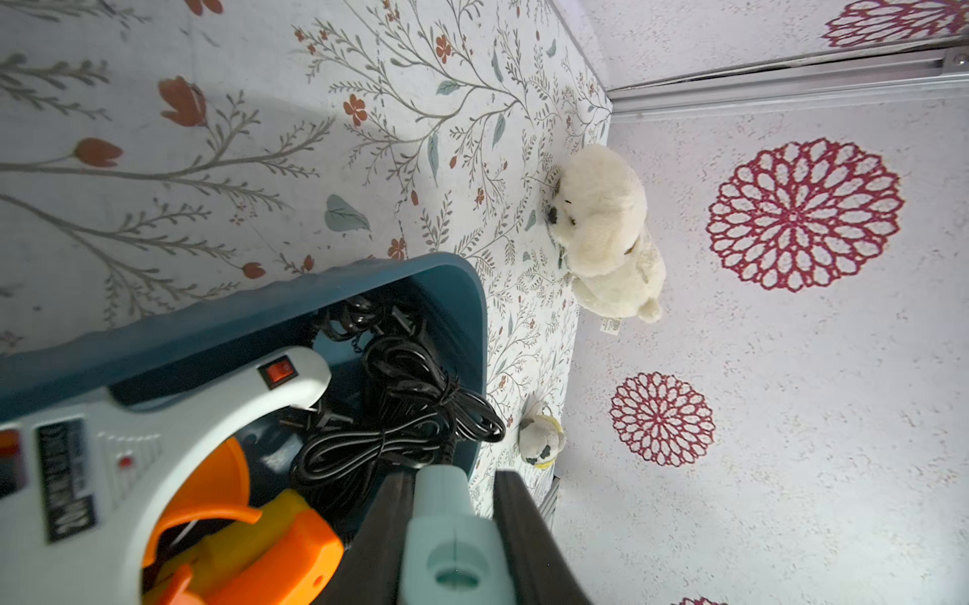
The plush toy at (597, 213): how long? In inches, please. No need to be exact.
8
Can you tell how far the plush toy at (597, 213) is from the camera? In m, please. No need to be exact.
0.37
